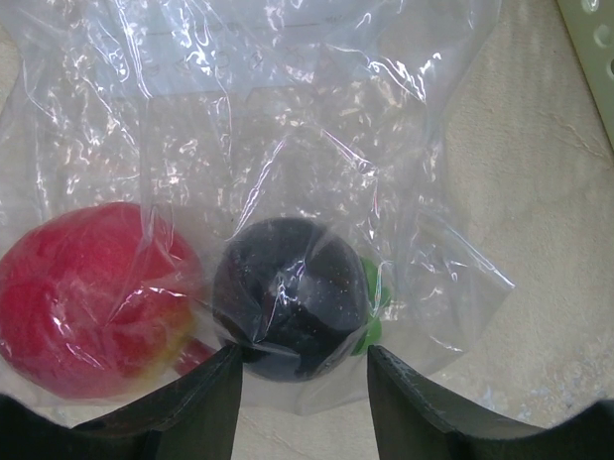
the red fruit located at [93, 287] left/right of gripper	left
